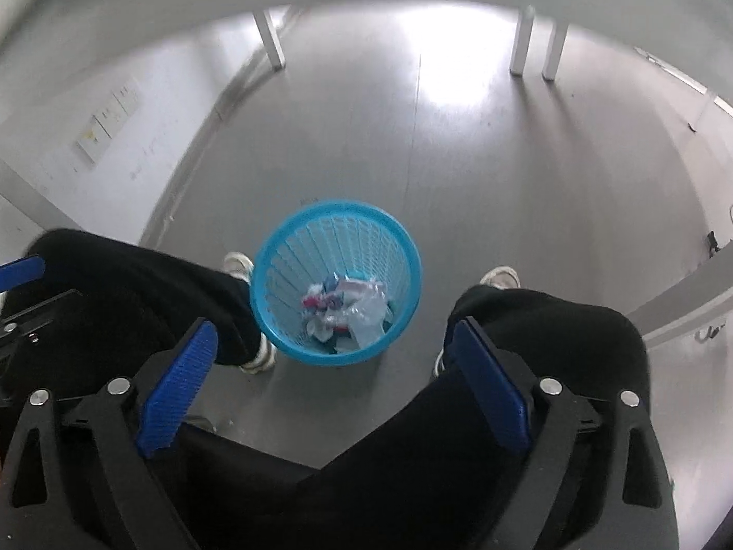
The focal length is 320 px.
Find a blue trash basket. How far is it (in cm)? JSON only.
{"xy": [336, 237], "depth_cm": 61.1}
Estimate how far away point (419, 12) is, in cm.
139.4
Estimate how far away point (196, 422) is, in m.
0.57
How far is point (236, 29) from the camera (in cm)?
108.6
